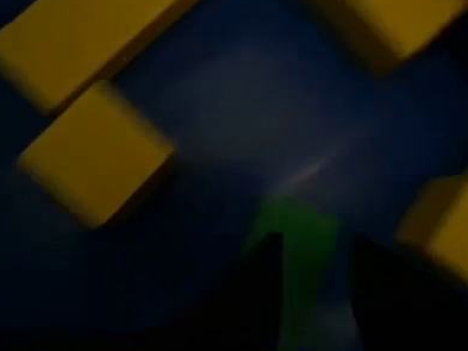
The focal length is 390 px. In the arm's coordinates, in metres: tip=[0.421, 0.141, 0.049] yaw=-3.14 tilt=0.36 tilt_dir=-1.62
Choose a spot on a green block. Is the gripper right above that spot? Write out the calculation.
Green block: pixel (297, 242)
Spot straight below the gripper: (307, 236)
Gap right in the picture ≈ -0.004 m
Gap up in the picture ≈ -0.002 m
Picture right, in the arm's axes = (cos(yaw), sin(yaw)) = (cos(-3.14), sin(-3.14)) = (-1.000, -0.002)
Picture up, in the arm's axes = (-sin(yaw), cos(yaw)) = (0.002, -1.000)
Move = gap right × picture right + gap up × picture up = -0.004 × (-1.000, -0.002) + (-0.002) × (0.002, -1.000) = (0.004, 0.002) m
Goal = tip + move = (0.421, 0.141) + (0.004, 0.002) = (0.425, 0.143) m
Length of the move = √(0.004² + 0.002²) = 0.004 m
Lined up (within 0.02 m)? 0.004 < 0.02, so yes
